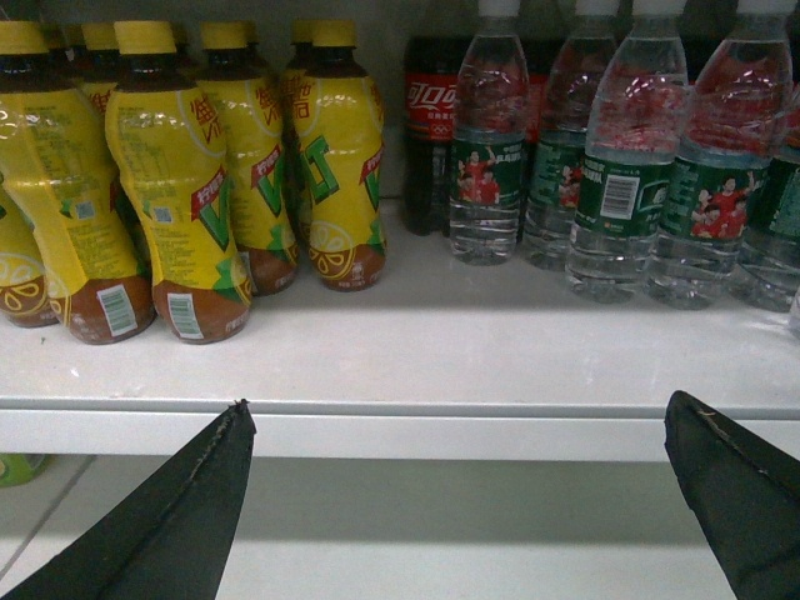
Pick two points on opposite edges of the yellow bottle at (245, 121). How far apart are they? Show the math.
Actual size ≈ 19.9 cm
Edges: (222, 23), (285, 287)
Size in the image = sqrt((285 - 222)^2 + (287 - 23)^2) = 271 px
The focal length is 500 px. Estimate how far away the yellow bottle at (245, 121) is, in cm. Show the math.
Depth = focal length * actual size / size in the image = 500 * 19.9 / 271 = 36.7 cm
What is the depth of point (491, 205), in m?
0.443
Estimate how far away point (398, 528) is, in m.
0.518
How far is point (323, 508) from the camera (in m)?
0.539
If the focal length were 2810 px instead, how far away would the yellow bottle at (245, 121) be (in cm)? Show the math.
Depth = focal length * actual size / size in the image = 2810 * 19.9 / 271 = 206.3 cm
